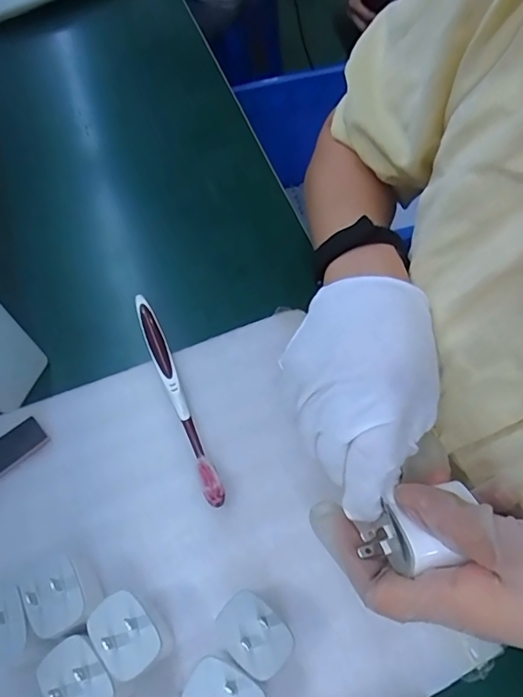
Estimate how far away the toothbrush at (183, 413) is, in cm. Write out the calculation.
Opposite edges: (137, 295), (219, 506)
Actual span across the view: about 17.0 cm
Span in the image = sqrt((219 - 137)^2 + (506 - 295)^2) = 226 px
Focal length: about 500 px
Distance from the camera = focal length * actual span / span in the image = 500 * 17.0 / 226 = 37.6 cm
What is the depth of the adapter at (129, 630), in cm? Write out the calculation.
Opposite edges: (102, 601), (149, 666)
Actual span across the view: about 4.5 cm
Span in the image = sqrt((149 - 102)^2 + (666 - 601)^2) = 80 px
Distance from the camera = focal length * actual span / span in the image = 500 * 4.5 / 80 = 28.1 cm
